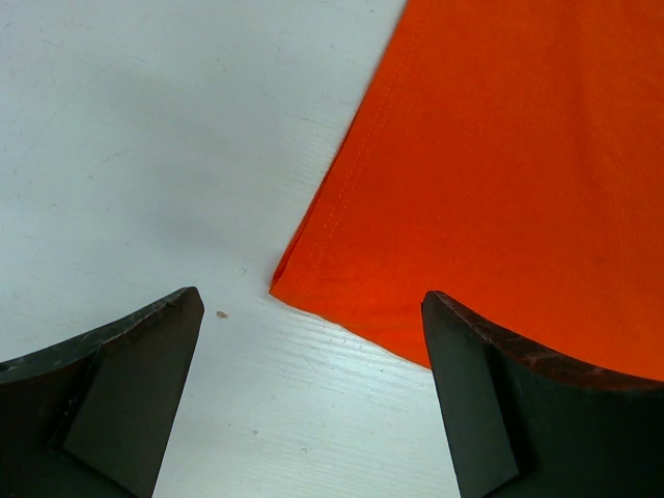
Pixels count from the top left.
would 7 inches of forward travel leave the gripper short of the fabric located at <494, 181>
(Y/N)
N
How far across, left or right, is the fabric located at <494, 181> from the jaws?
right: 4.3 inches
